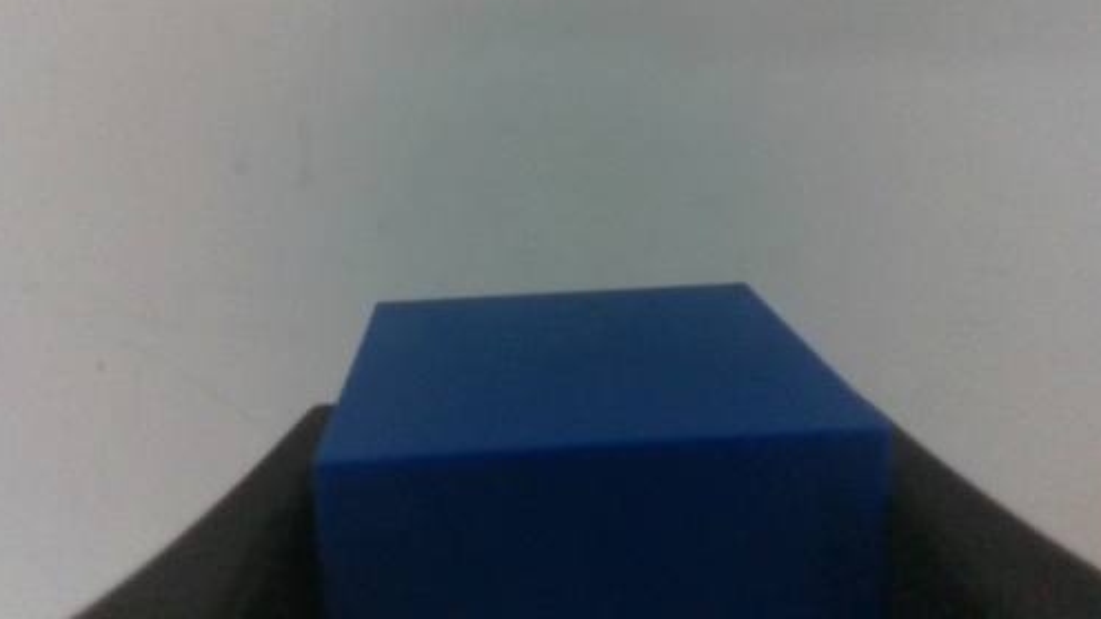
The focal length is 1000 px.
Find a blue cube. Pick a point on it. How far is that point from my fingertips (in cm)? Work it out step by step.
Where the fingertips would meet: pixel (587, 481), depth ≈ 11.9 cm
Blue cube: pixel (602, 453), depth ≈ 9.4 cm
Ahead = object depth − fingertip depth = 9.4 − 11.9 = -2.5 cm
Right of the fingertips ≈ 0.1 cm
Down from the fingertips ≈ -0.9 cm
Distance = √(ahead² + right² + down²) = √((-2.5)² + 0.1² + (-0.9)²) = 2.7 cm
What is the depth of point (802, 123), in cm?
24.5
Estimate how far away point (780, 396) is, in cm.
10.5
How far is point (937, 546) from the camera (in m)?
0.083
